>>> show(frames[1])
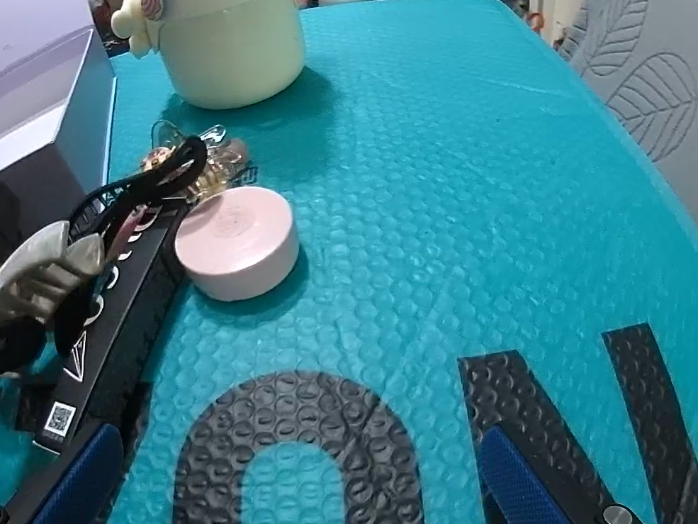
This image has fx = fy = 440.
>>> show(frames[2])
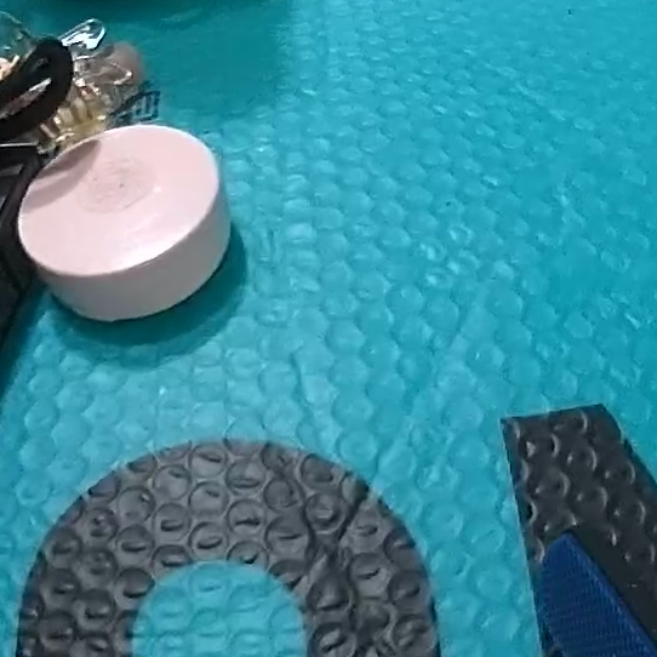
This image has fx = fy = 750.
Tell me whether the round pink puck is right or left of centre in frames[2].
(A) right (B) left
B

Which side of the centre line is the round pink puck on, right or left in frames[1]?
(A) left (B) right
A

